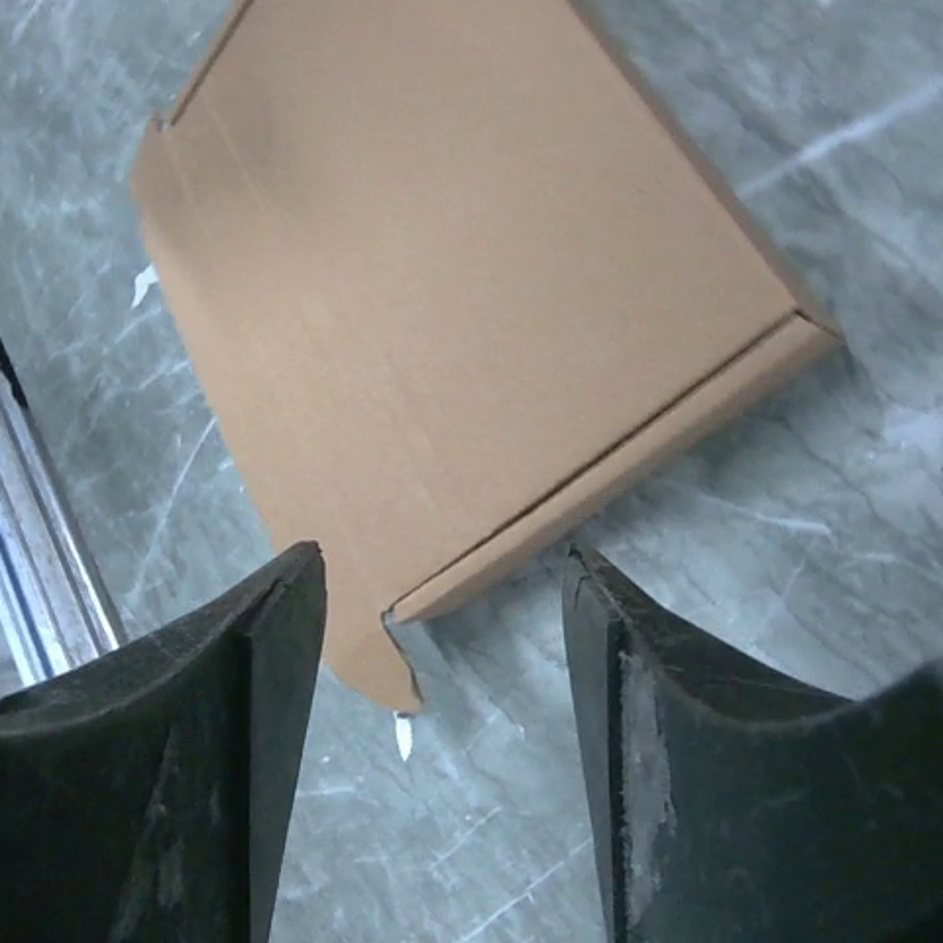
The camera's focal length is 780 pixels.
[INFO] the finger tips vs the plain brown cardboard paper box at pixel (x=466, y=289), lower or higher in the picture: lower
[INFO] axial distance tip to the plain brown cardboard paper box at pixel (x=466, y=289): 0.078 m
